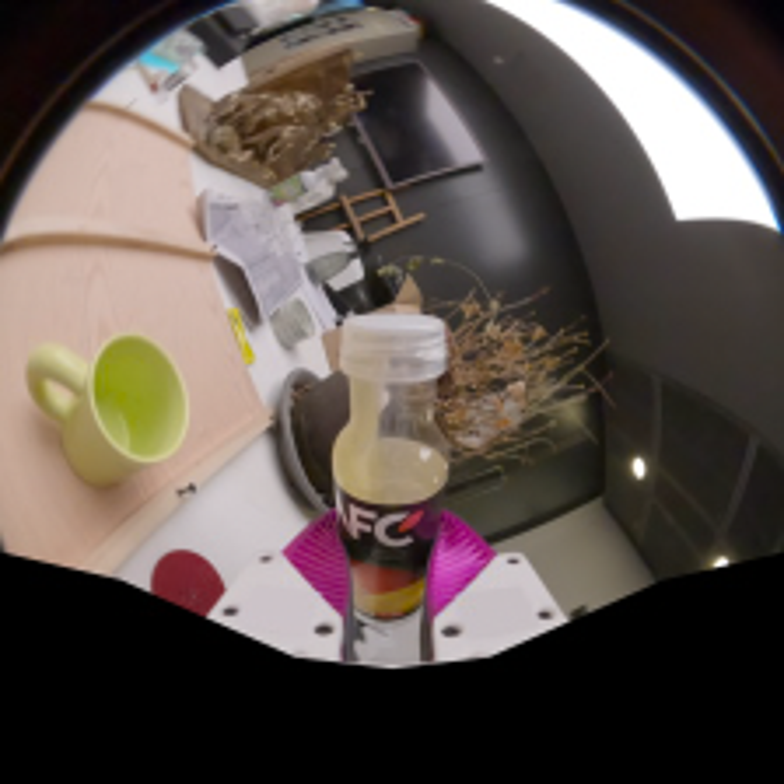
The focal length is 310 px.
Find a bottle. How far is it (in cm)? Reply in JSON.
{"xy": [390, 460], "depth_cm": 9.8}
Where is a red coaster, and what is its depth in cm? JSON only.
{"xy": [183, 579], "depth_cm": 16.9}
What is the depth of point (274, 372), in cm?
49.0
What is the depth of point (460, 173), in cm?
200.6
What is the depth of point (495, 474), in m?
3.046
